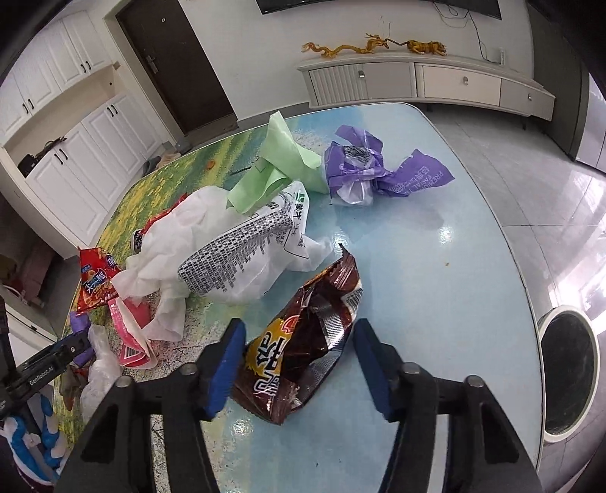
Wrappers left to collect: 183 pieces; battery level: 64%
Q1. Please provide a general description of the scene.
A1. Several crumpled wrappers and pieces of packaging in various colours lie on a table with a glossy surface, with dark gripper jaws in the foreground. Behind the table are a low cabinet with golden ornaments, a dark door and white cupboards.

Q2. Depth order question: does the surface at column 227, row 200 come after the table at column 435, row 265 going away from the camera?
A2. Yes.

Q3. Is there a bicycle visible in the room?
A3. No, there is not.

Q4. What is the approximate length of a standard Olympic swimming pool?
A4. 50 metres.

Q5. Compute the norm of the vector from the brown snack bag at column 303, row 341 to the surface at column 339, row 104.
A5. 54.7 inches.

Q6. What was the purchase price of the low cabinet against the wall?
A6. The price of the cabinet cannot be determined from the photo.

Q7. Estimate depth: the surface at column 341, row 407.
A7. 4.2 inches.

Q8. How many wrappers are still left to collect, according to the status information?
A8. There are 183 pieces left to collect.

